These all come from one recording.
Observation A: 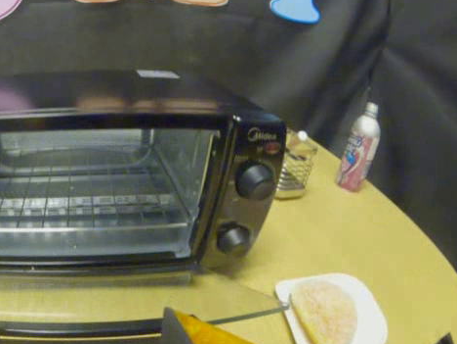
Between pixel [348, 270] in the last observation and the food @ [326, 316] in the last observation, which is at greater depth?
pixel [348, 270] in the last observation
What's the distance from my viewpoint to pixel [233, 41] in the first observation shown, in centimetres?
70.6 centimetres
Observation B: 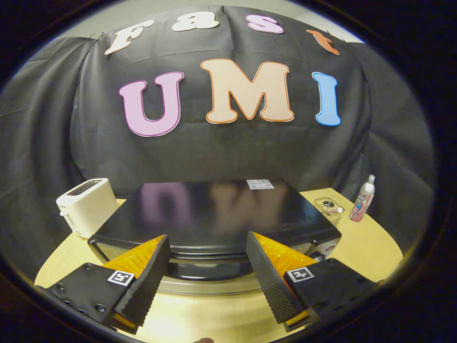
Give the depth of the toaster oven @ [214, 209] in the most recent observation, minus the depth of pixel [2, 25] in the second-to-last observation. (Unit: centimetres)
-26.1 centimetres
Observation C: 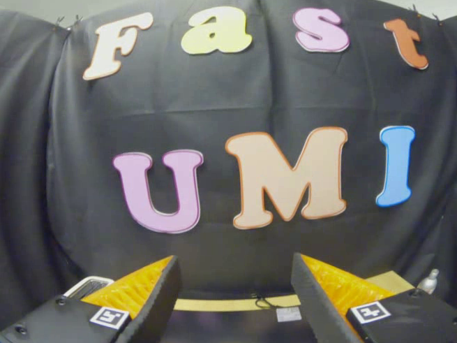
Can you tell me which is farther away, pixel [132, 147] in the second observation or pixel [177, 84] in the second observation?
pixel [132, 147] in the second observation
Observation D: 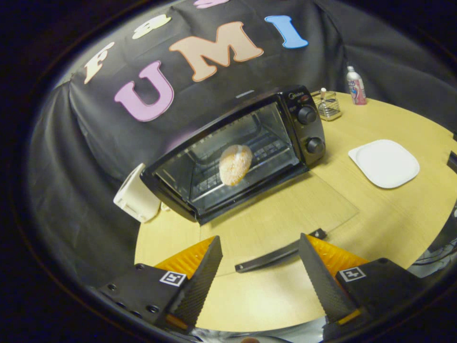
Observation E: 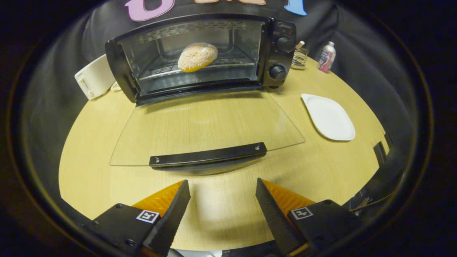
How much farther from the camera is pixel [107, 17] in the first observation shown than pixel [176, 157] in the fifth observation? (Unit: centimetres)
41.5 centimetres
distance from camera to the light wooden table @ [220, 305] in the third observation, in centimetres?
64.5 centimetres
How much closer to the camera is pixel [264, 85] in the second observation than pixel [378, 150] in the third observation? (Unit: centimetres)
10.6 centimetres
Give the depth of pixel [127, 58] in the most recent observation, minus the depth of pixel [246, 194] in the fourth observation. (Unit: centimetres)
-15.4 centimetres
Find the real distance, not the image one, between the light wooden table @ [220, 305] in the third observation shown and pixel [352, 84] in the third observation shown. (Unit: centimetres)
92.1 centimetres
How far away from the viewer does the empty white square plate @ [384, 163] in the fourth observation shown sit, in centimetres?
18.8 centimetres
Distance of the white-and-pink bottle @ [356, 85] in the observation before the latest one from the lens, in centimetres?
31.7 centimetres
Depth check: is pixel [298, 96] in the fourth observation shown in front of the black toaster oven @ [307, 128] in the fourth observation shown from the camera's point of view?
yes
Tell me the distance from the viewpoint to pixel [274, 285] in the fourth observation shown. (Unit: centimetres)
16.1 centimetres
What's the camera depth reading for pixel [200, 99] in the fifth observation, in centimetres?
26.8 centimetres
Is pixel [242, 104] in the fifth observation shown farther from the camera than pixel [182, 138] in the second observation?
no
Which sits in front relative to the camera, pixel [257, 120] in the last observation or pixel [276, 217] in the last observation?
pixel [276, 217] in the last observation
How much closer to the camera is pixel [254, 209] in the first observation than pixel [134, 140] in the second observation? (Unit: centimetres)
25.1 centimetres
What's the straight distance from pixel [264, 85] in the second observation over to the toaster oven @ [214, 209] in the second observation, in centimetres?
53.7 centimetres
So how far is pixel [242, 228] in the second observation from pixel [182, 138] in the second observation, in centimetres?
47.8 centimetres
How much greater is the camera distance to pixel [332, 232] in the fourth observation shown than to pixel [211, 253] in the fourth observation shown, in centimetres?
6.6 centimetres
